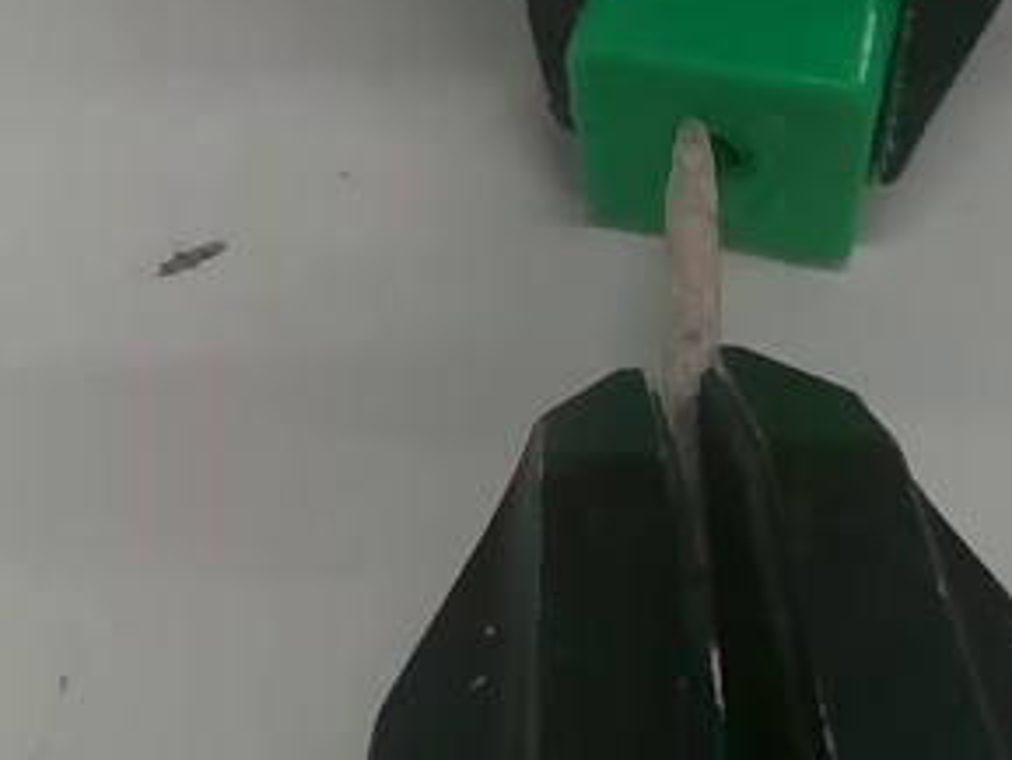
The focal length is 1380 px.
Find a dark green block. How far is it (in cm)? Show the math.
Pixel: (733, 96)
Edges: (579, 14), (891, 77)
Apparent span = √((891 − 579)² + (77 − 14)²) = 318 px
Physical span ≈ 2.9 cm
Distance from the camera = focal length × physical span ÷ apparent span = 1380 × 2.9 ÷ 318 = 12.6 cm
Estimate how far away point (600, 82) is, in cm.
12.8
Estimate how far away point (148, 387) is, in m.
0.14
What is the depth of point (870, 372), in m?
0.13
